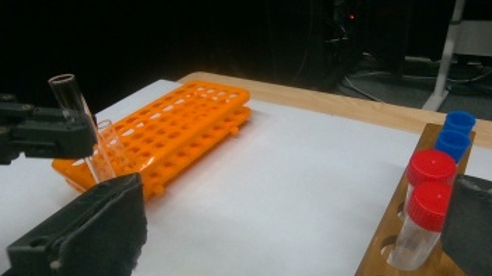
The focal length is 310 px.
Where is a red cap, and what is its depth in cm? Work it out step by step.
Location: (429, 196)
Edge pixels: (422, 226), (434, 180)
Apparent span = sqrt((434 - 422)^2 + (226 - 180)^2) = 48 px
True span ≈ 2.2 cm
Depth = focal length * true span / apparent span = 310 * 2.2 / 48 = 14.2 cm
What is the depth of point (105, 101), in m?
1.118
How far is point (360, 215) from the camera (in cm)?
29.4
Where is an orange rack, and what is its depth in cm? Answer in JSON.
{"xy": [171, 130], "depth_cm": 37.7}
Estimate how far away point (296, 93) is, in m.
0.554
